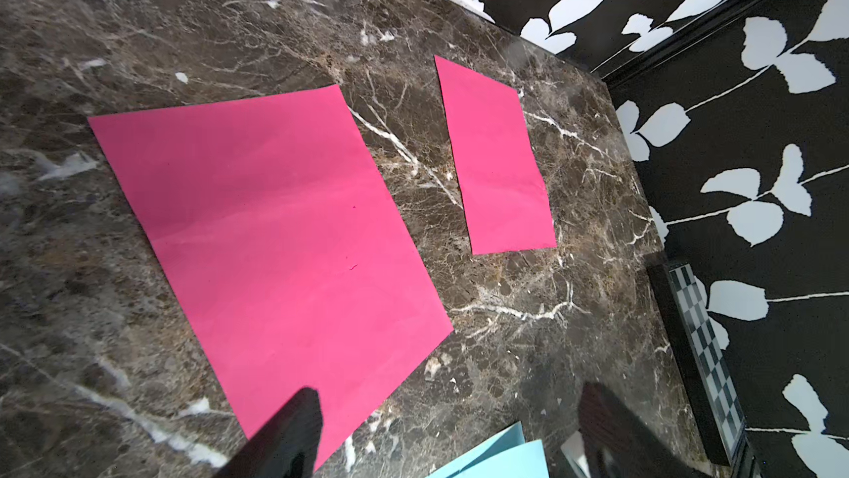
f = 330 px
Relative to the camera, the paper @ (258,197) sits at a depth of 8.2 inches.
